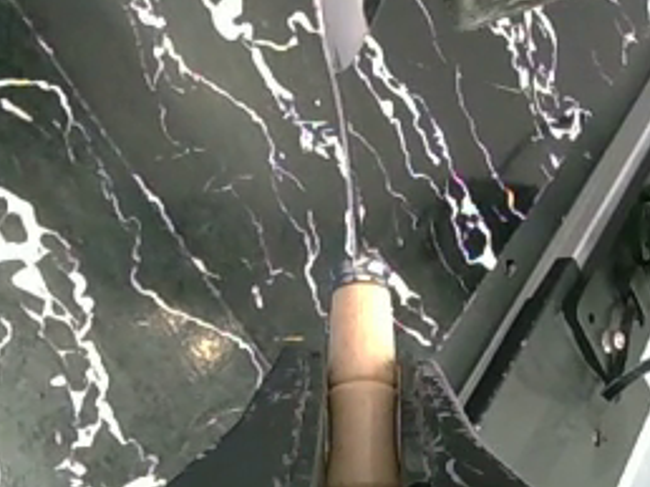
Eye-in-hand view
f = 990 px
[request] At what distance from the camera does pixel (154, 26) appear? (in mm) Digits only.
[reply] 357
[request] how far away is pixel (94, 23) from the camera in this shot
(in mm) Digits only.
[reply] 339
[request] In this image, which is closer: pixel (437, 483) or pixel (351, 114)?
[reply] pixel (437, 483)
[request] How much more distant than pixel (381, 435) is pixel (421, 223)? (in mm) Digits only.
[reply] 324
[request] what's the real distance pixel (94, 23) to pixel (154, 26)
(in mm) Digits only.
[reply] 25
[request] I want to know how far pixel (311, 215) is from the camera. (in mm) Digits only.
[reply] 404
